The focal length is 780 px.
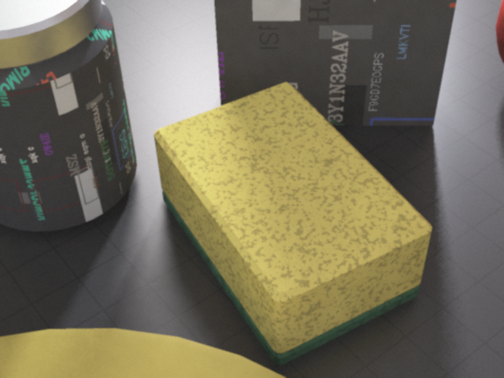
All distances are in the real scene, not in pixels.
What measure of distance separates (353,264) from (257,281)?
0.032 m

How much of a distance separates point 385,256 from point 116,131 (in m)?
0.114

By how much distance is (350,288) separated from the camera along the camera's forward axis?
0.854ft

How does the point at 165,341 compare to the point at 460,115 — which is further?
the point at 460,115

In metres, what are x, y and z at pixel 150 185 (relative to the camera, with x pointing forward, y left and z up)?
(0.335, 0.044, 0.002)

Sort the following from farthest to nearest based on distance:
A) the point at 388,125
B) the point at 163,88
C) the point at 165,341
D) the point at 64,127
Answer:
the point at 163,88
the point at 388,125
the point at 64,127
the point at 165,341

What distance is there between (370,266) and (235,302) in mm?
56

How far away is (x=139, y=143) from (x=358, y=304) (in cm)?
13.6

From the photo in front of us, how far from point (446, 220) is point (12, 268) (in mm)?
174

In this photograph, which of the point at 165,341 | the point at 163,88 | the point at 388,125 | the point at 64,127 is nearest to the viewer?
the point at 165,341

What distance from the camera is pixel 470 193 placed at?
327 millimetres

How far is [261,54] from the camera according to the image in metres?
0.332

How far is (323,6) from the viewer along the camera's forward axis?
31.5 centimetres

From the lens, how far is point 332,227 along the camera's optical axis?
0.865 feet

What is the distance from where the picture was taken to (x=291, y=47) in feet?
1.080

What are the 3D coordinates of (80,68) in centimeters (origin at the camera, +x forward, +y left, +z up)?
(26.9, 5.9, 4.1)

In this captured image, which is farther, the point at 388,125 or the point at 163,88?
the point at 163,88

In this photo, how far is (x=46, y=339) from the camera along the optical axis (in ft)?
0.849

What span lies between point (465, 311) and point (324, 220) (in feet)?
0.217

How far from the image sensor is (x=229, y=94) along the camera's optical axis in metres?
0.348

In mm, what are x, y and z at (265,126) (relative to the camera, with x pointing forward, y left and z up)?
(301, -5, 24)

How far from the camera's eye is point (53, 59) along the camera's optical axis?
264mm

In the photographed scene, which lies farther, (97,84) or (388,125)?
(388,125)
